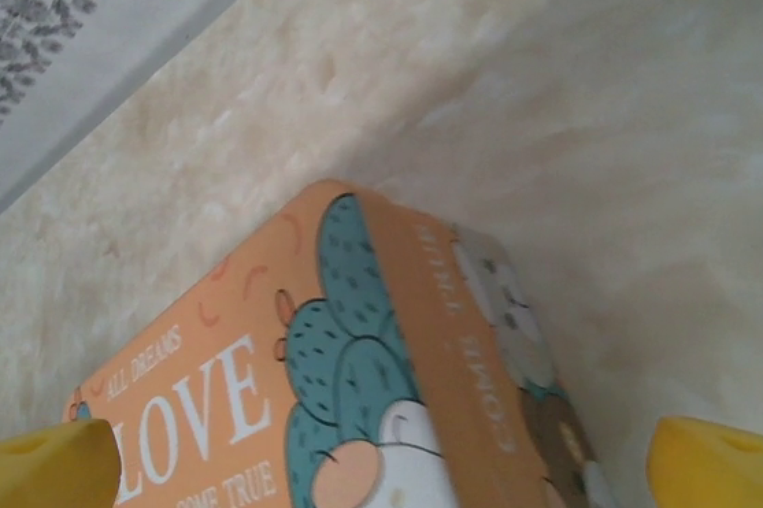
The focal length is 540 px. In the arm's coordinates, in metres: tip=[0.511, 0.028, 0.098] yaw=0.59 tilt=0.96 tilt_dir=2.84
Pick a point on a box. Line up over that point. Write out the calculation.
Box: pixel (348, 400)
Going straight down, the gripper lands at: (432, 439)
Offset right in the image ~ -0.019 m
Offset up in the image ~ 0.007 m
Image right, in the arm's axes = (cos(yaw), sin(yaw)) = (cos(0.59), sin(0.59)) = (0.831, 0.556)
Image up, in the arm's axes = (-sin(yaw), cos(yaw)) = (-0.556, 0.831)
Move = offset right * image right + offset up * image up = -0.019 * (0.831, 0.556) + 0.007 * (-0.556, 0.831) = (-0.020, -0.005) m
Target = tip + move = (0.511, 0.028) + (-0.020, -0.005) = (0.491, 0.023) m
Distance to move = sqrt((-0.020)**2 + (-0.005)**2) = 0.021 m
Lined up before the move (within 0.02 m)? 0.021 >= 0.02, so no
